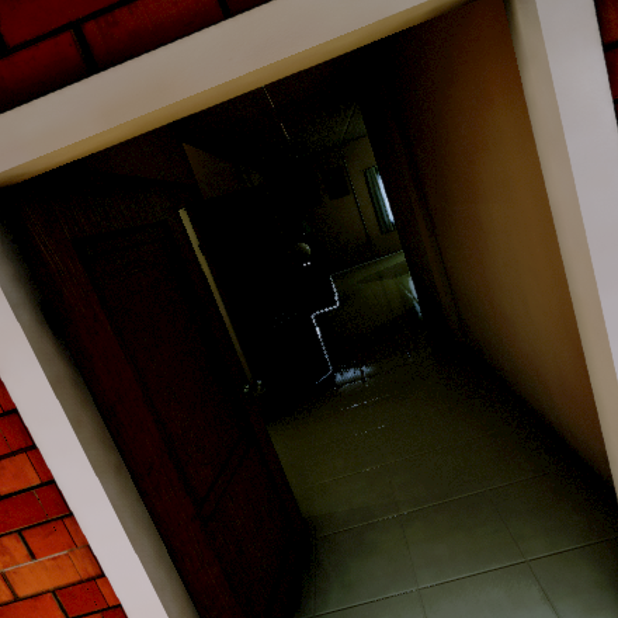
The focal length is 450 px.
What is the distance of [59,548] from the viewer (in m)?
1.45

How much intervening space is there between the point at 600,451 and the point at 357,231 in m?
9.20

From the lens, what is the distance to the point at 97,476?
135cm

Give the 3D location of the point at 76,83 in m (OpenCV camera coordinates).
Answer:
(-0.57, -0.55, 1.09)

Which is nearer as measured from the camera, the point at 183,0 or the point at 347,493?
the point at 183,0

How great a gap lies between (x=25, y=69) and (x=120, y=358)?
0.87 metres

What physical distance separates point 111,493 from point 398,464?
6.73 ft

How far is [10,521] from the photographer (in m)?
1.43

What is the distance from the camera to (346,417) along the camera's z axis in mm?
3840

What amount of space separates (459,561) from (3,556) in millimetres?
1868

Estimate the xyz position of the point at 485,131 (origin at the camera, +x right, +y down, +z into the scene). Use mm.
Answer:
(857, -864, 2191)

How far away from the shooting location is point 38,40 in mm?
1107

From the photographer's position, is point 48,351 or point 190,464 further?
point 190,464

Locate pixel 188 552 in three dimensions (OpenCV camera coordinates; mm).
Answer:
(-422, 854, 1575)

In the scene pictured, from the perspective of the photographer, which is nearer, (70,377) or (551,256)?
(70,377)

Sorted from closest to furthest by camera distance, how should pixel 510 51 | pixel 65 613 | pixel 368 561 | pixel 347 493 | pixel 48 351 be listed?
pixel 48 351, pixel 65 613, pixel 510 51, pixel 368 561, pixel 347 493

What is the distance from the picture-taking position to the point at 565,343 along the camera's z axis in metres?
2.11

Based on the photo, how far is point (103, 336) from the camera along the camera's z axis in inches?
57.9

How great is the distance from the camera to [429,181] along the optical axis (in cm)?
356

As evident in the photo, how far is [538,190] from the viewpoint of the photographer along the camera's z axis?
1.87m

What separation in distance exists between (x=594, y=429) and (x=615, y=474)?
0.75 metres

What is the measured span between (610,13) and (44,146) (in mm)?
1413

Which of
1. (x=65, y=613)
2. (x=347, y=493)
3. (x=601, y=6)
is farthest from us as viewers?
(x=347, y=493)
